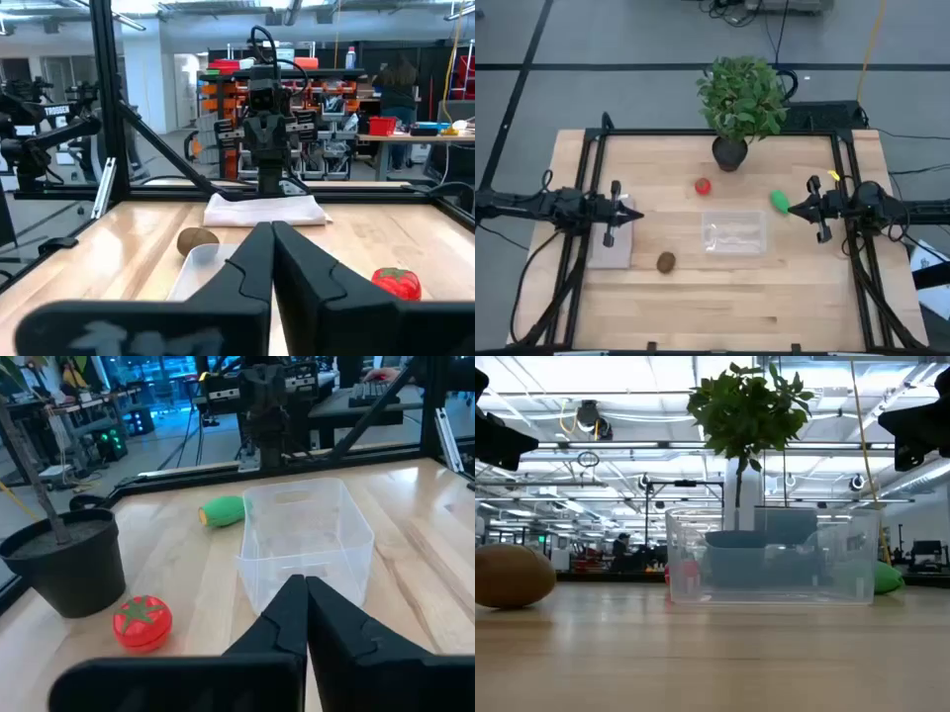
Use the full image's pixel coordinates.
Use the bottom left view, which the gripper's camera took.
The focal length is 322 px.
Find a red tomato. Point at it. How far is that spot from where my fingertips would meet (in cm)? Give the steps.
Where the fingertips would meet: at (308, 593), depth ~ 11.0 cm
Red tomato: at (142, 623), depth ~ 30.2 cm
Ahead = object depth - fingertip depth = 30.2 - 11.0 = 19.2 cm
Right of the fingertips ~ -14.0 cm
Down from the fingertips ~ 6.3 cm
Straight-line distance = sqrt(ahead**2 + right**2 + down**2) = sqrt(19.2**2 + (-14.0)**2 + 6.3**2) = 24.6 cm
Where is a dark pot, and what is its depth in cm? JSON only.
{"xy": [63, 563], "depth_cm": 33.0}
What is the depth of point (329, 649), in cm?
7.6
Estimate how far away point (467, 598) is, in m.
0.33
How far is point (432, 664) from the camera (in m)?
0.04
